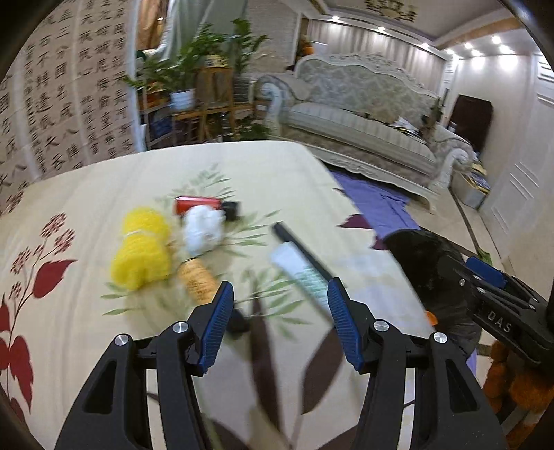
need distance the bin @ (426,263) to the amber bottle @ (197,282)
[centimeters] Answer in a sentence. Measured point to point, the bin @ (426,263) and the amber bottle @ (197,282) are 44.1 cm apart.
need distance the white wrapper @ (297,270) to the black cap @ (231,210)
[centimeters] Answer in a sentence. Measured point to point, the white wrapper @ (297,270) and the black cap @ (231,210) are 9.5 cm apart.
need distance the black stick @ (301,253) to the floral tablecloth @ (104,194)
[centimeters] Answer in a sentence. Measured point to point, the black stick @ (301,253) and the floral tablecloth @ (104,194) are 29.9 cm apart.
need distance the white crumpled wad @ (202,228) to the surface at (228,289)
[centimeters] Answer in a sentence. Measured point to point, the white crumpled wad @ (202,228) and the surface at (228,289) are 8.1 cm apart.
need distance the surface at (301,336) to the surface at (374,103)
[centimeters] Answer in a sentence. Measured point to point, the surface at (301,336) and the surface at (374,103) are 218.9 cm apart.
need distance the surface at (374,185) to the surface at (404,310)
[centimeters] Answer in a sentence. Measured point to point, the surface at (374,185) and the surface at (404,310) are 162.8 cm apart.
